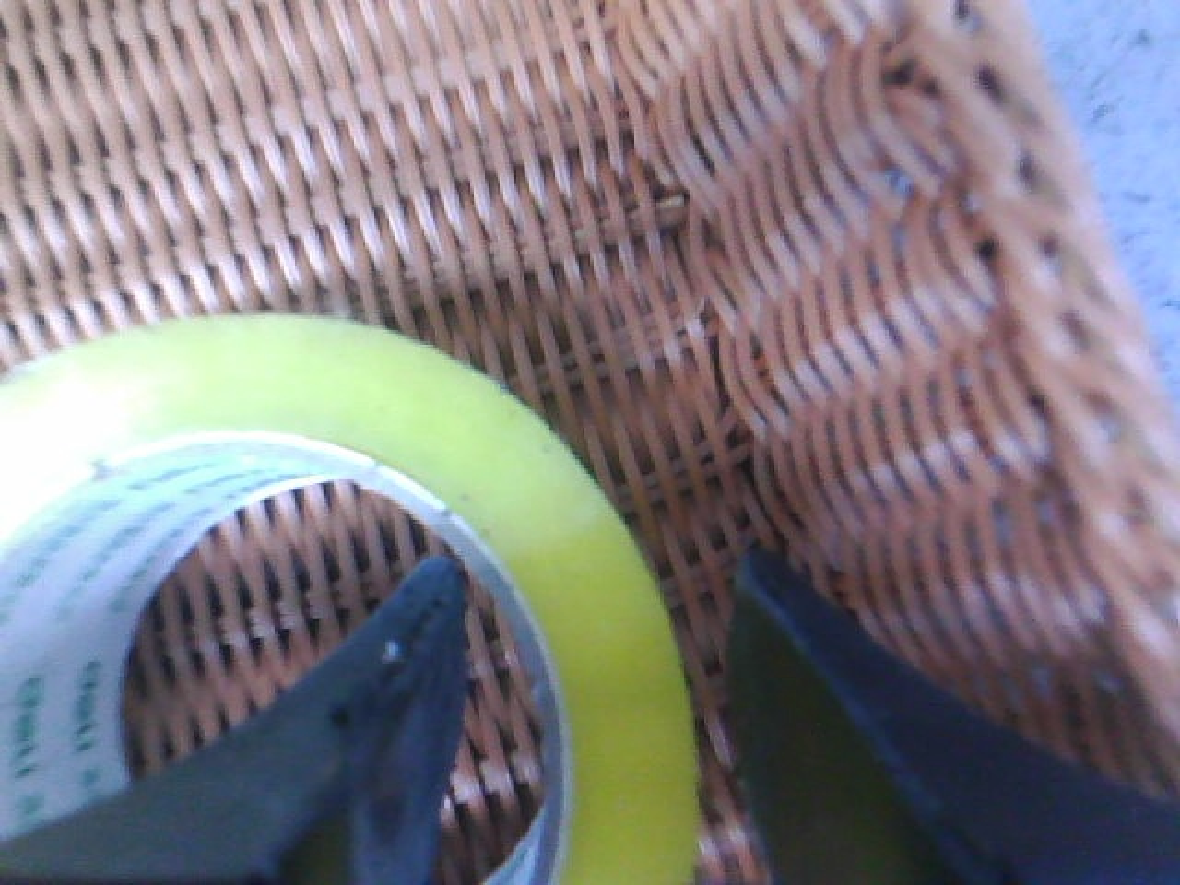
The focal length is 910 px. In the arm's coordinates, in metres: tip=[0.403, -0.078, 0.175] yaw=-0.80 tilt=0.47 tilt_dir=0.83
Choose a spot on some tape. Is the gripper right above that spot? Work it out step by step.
Tape: at (141, 434)
Where the gripper would land: (588, 664)
Error right in the picture ~ -0.054 m
Error up in the picture ~ 0.026 m
Picture right, in the arm's axes = (cos(yaw), sin(yaw)) = (cos(-0.80), sin(-0.80)) = (0.697, -0.717)
Picture up, in the arm's axes = (-sin(yaw), cos(yaw)) = (0.717, 0.697)
Move = error right * picture right + error up * picture up = -0.054 * (0.697, -0.717) + 0.026 * (0.717, 0.697) = (-0.019, 0.057) m
New position = tip + move = (0.403, -0.078) + (-0.019, 0.057) = (0.384, -0.021) m
Length of the move = sqrt((-0.019)**2 + 0.057**2) = 0.060 m
Lined up (within 0.02 m)? 0.060 >= 0.02, so no
